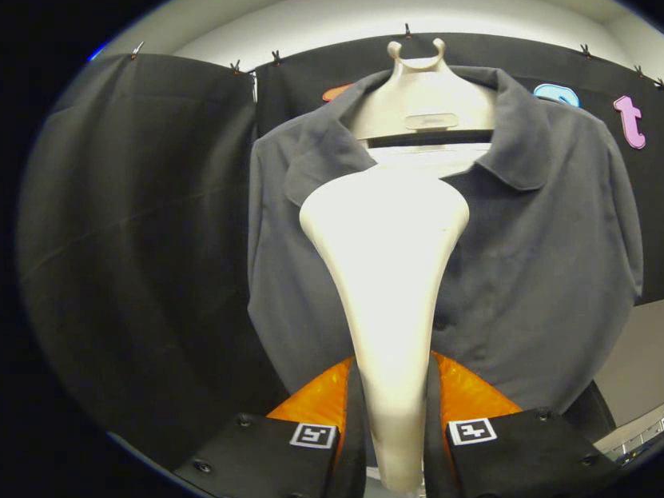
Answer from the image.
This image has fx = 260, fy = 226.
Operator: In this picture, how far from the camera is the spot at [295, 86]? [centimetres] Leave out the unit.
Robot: 80.1
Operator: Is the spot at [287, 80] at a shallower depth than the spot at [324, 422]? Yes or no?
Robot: No.
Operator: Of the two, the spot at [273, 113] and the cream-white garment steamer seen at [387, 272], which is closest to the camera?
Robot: cream-white garment steamer seen at [387, 272]
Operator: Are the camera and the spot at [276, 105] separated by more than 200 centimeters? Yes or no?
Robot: No.
